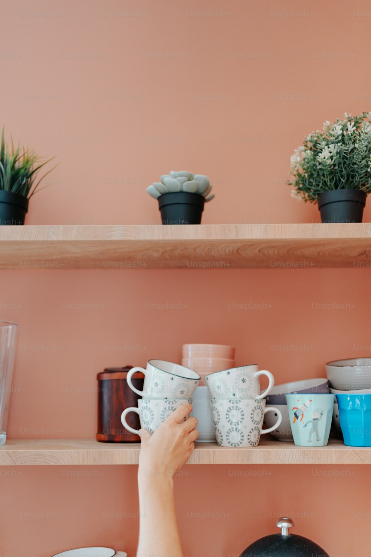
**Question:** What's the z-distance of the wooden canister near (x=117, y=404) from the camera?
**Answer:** 4.0 ft

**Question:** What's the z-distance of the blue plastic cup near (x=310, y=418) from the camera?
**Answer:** 3.8 ft

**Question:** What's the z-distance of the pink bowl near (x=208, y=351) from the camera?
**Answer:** 4.1 ft

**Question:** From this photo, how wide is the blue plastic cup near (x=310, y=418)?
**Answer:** 0.2 ft

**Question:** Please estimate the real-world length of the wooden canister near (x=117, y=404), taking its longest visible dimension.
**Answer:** 0.4 ft

